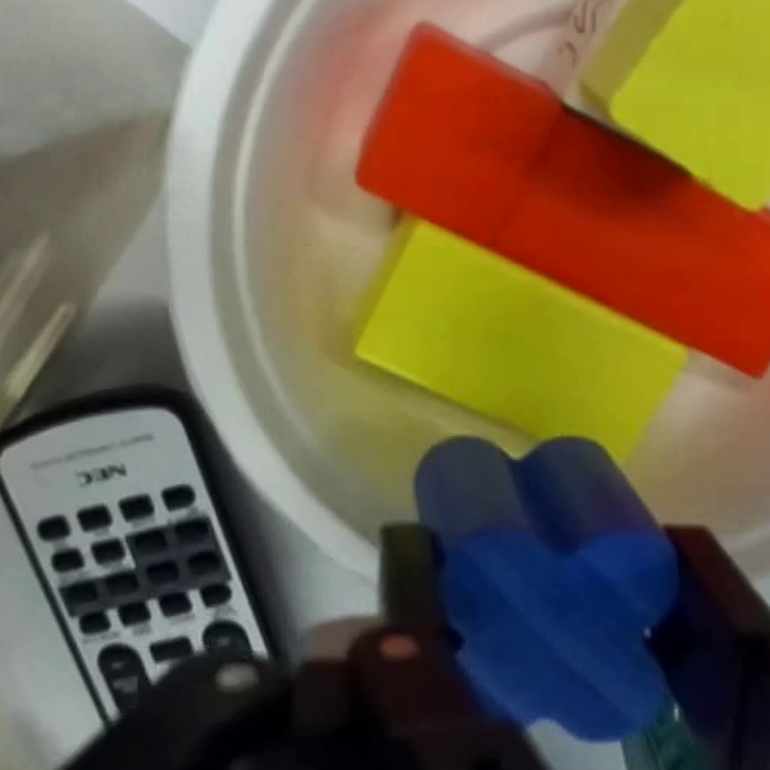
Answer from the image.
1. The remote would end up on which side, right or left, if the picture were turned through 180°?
right
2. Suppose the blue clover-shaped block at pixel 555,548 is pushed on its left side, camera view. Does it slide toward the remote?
no
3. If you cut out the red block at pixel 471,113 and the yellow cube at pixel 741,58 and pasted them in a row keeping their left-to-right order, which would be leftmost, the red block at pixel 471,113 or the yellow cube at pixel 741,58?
the red block
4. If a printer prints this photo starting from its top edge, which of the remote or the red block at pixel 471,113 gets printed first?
the red block
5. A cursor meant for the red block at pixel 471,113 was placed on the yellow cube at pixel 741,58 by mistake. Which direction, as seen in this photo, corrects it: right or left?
left
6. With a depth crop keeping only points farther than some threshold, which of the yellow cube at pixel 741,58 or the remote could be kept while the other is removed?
the remote
